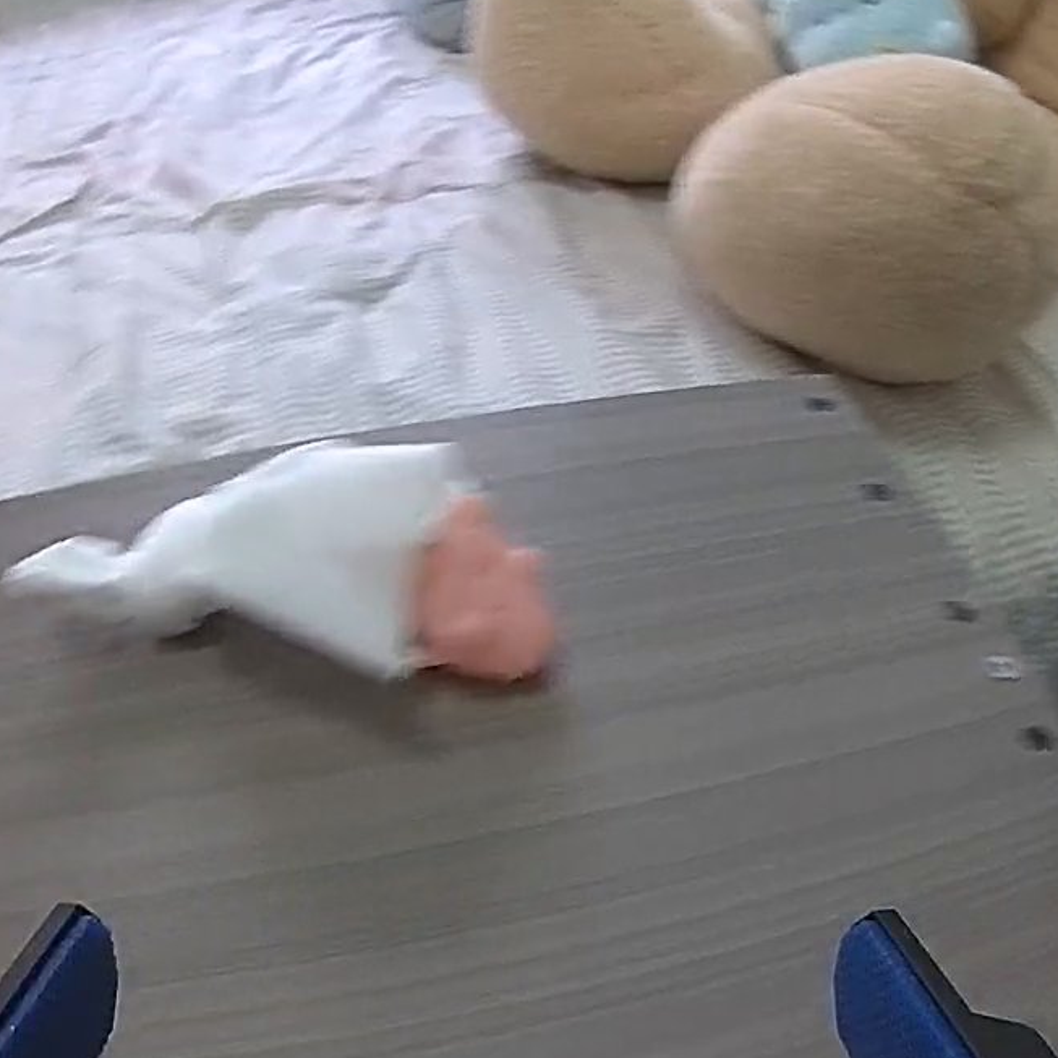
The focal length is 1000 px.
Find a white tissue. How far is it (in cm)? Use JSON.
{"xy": [318, 533], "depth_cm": 21.5}
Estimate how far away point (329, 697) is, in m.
0.245
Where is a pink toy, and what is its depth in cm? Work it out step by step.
Pixel: (480, 606)
Edge pixels: (483, 499), (483, 679)
Size in pixels = 679 - 499 = 180 px
Real size ≈ 4.3 cm
Depth = focal length · real size / size in pixels = 1000 · 4.3 / 180 = 23.9 cm
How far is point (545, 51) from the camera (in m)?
0.583
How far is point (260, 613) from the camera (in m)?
0.218
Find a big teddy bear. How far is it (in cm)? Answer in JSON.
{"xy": [867, 196], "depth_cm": 37.9}
